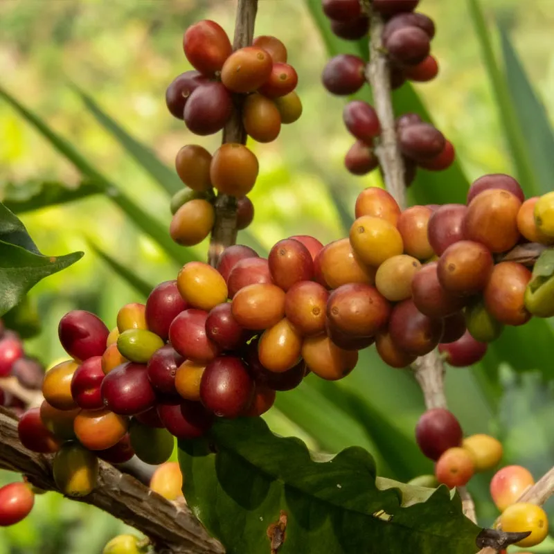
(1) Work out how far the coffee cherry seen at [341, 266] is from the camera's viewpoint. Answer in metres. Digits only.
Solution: 0.301
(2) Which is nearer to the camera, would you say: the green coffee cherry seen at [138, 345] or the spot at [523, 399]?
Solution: green coffee cherry seen at [138, 345]
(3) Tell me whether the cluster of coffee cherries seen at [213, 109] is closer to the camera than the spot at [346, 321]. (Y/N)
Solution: N.
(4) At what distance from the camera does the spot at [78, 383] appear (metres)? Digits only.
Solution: 0.328
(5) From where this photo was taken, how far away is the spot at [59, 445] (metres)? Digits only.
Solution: 0.344
